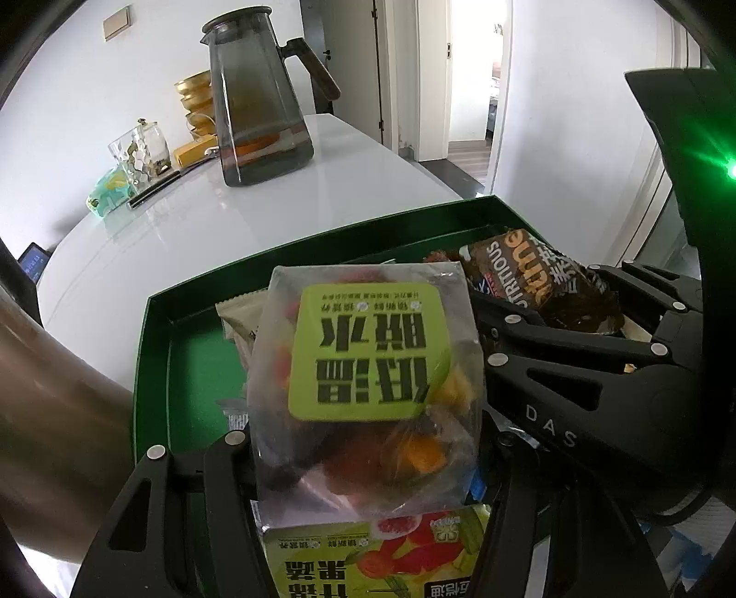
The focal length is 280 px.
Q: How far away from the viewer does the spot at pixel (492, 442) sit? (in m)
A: 0.070 meters
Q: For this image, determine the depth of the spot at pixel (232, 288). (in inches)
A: 7.6 inches
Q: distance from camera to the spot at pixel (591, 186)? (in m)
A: 0.766 meters
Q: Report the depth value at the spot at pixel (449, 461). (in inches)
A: 2.4 inches
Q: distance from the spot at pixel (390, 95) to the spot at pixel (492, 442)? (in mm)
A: 2317 millimeters
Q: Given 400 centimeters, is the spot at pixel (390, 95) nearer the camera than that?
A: yes
